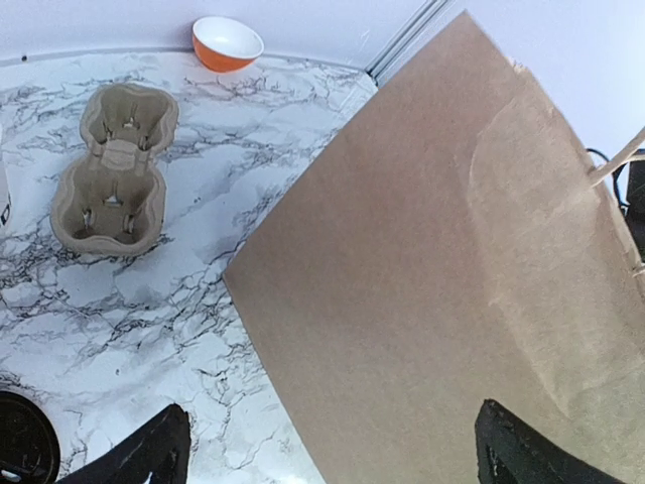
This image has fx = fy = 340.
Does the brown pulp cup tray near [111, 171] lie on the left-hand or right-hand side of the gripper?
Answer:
From what I can see, left.
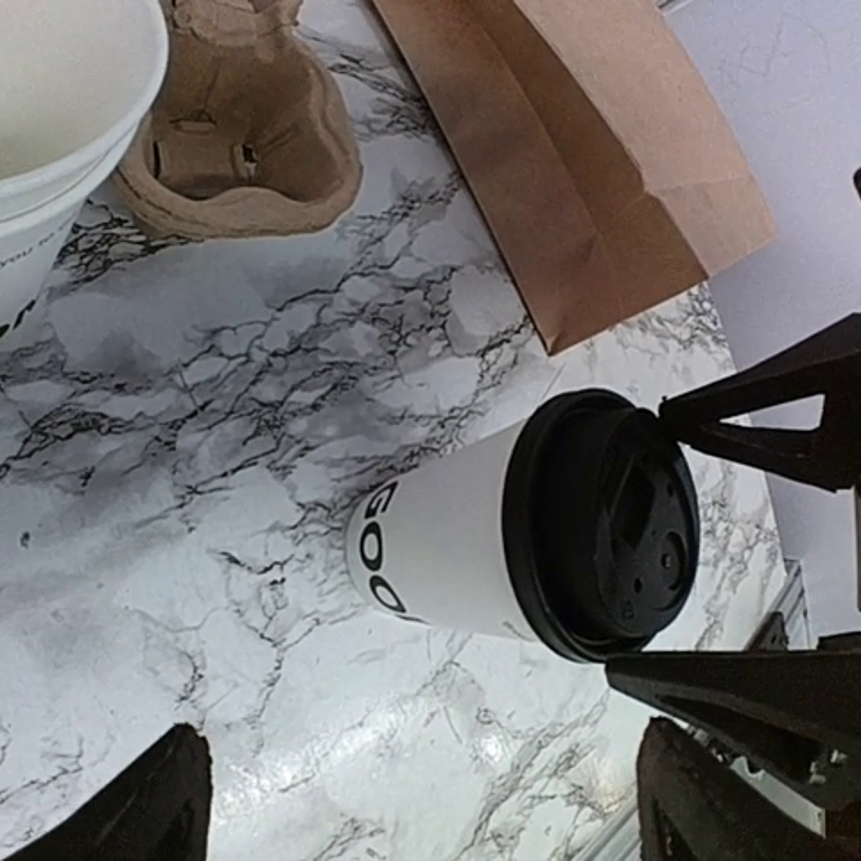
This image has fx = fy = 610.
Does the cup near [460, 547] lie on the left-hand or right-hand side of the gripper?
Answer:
From what I can see, right.
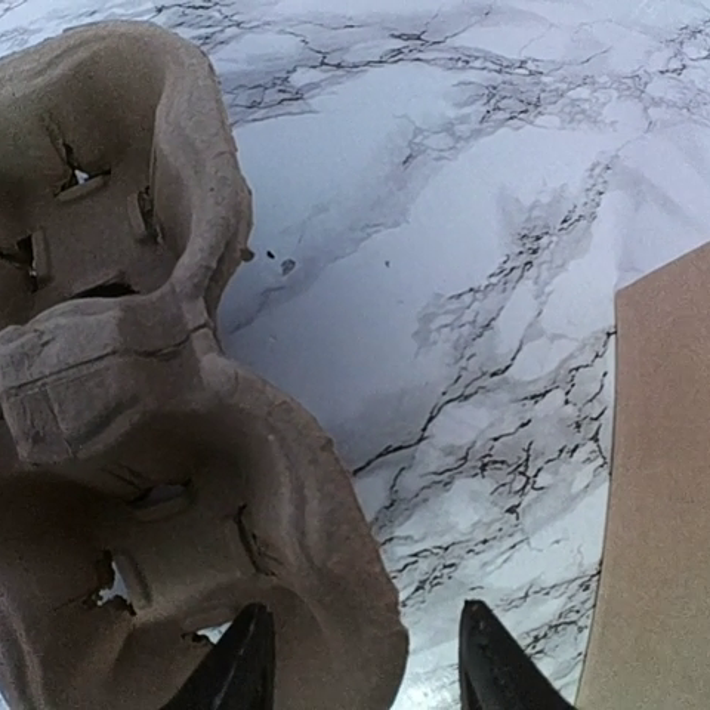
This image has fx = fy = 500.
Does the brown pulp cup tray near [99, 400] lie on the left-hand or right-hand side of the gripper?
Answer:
From what I can see, left.
